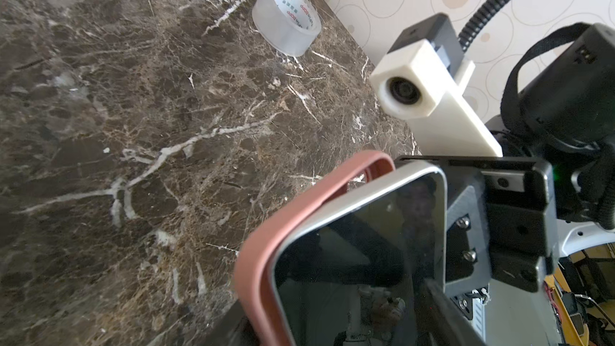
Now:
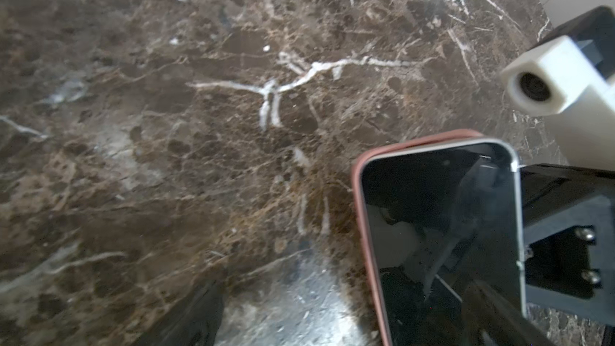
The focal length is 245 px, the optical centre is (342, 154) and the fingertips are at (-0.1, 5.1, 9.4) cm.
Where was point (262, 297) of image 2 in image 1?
out of view
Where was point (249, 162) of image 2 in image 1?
[108, 262]
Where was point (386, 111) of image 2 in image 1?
[243, 169]
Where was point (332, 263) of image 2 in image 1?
[215, 314]
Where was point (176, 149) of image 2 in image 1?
[13, 282]
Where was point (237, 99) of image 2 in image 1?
[81, 208]
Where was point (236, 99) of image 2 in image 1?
[80, 209]
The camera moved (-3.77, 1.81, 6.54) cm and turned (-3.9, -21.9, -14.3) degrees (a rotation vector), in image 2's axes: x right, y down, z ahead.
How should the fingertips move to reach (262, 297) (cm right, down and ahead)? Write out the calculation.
Same point in image 1: out of view, so can't triangulate
Estimated depth ~ 13.8 cm
Right of the camera ~ -4.5 cm
Down from the camera ~ 7.5 cm
From the fingertips = (right, down, depth) - fingertips = (-4.5, 7.5, 13.8) - (-0.1, 5.1, 9.4) = (-4.4, 2.4, 4.4) cm
Between the fingers? no
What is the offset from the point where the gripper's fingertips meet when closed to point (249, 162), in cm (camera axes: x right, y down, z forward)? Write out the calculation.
Same point in image 1: (108, 262)
Lens distortion: small, but non-square pixels can throw off triangulation
Estimated depth ~ 15.1 cm
Right of the camera = (x - centre x) * depth / focal length = (249 - 342) * 15.1 / 245 = -5.7 cm
Down from the camera = (y - centre y) * depth / focal length = (162 - 154) * 15.1 / 245 = 0.5 cm
From the fingertips = (right, down, depth) - fingertips = (-5.7, 0.5, 15.1) - (-0.1, 5.1, 9.4) = (-5.6, -4.6, 5.7) cm
Between the fingers? no
